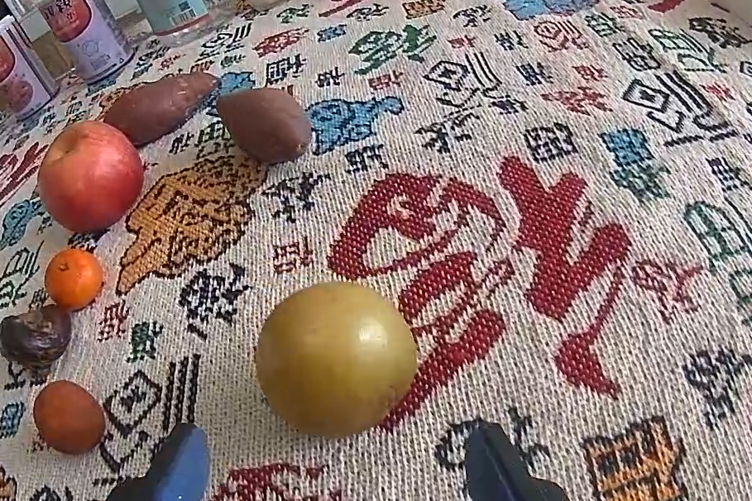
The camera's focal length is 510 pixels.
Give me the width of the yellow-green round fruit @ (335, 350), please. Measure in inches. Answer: 1.8 inches
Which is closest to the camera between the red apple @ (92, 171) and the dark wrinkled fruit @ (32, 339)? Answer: the dark wrinkled fruit
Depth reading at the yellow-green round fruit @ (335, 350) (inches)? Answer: 5.4 inches
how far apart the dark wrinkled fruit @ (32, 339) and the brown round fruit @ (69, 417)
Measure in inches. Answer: 2.3 inches
